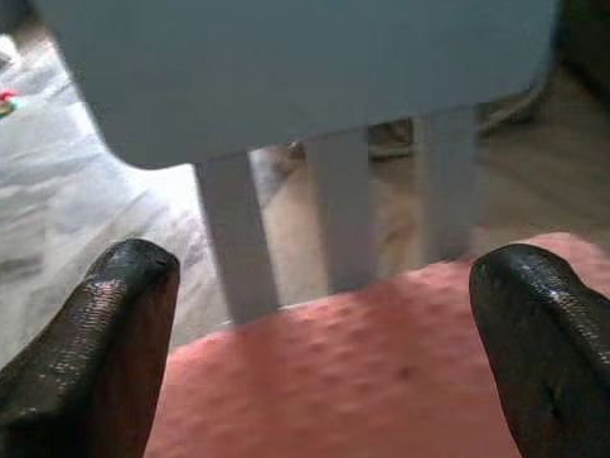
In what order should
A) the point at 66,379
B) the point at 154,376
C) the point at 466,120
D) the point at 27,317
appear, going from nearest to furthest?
the point at 66,379 → the point at 154,376 → the point at 466,120 → the point at 27,317

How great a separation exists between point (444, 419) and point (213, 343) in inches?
6.06

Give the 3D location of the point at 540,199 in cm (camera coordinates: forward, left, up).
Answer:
(93.2, -42.1, 5.1)

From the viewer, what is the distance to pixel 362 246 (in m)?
0.413

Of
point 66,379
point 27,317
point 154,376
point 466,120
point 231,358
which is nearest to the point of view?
point 66,379

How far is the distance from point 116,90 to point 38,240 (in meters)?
0.793

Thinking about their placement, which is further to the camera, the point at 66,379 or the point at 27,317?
the point at 27,317

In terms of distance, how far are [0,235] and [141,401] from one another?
1105mm

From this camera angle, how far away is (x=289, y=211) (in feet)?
3.202

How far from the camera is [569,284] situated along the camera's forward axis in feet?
0.261

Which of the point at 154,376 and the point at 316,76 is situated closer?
the point at 154,376

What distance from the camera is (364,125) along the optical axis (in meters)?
0.368

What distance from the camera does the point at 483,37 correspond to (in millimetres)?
359

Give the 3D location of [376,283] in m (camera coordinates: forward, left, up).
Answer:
(0.381, -0.053, -0.040)

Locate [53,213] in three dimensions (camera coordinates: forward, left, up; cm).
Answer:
(105.1, 51.6, 3.1)

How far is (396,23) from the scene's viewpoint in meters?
0.341

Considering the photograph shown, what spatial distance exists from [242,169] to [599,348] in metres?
0.315

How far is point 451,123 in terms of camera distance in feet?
1.271

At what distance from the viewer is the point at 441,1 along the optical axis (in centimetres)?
34.2

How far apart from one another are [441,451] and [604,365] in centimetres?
22.4

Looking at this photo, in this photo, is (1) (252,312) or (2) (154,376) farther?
(1) (252,312)

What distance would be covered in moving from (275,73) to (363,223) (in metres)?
0.136

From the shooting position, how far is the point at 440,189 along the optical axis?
16.00 inches
